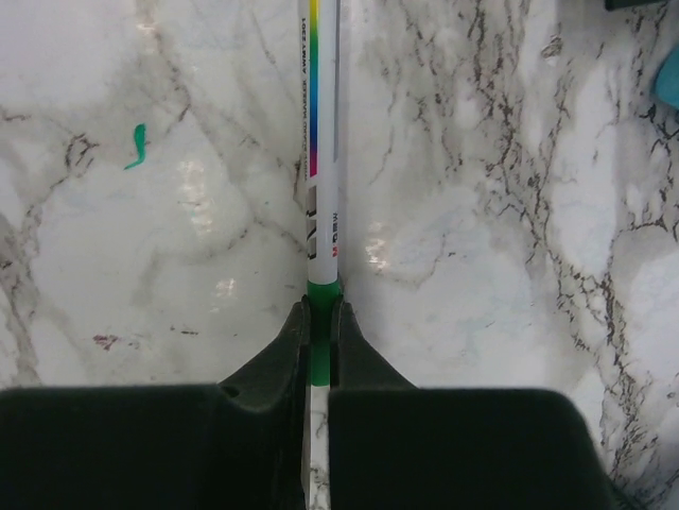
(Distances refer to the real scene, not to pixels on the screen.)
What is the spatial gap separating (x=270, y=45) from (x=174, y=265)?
0.08 metres

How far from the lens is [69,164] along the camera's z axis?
0.428 feet

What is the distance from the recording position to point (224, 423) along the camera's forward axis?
0.04 m

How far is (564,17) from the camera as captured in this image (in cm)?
12.6

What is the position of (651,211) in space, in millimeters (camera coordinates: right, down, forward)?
(115, -17, 153)

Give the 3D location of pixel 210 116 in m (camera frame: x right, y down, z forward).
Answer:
(-0.041, -0.044, 0.129)

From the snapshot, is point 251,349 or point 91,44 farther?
point 251,349

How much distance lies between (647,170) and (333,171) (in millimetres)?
114

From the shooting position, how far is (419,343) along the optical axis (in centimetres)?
16.7

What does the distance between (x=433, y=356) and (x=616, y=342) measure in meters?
0.08

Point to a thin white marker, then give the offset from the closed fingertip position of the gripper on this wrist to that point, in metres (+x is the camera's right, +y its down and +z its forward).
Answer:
(324, 137), offset (0.001, -0.054, -0.028)

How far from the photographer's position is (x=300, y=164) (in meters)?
0.14

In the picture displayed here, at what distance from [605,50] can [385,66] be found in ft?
0.23

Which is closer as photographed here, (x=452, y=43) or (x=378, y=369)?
(x=378, y=369)

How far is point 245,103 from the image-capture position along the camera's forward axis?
128mm

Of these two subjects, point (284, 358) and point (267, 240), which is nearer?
point (284, 358)

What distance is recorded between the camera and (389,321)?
16.2cm

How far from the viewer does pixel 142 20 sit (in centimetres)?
11.7
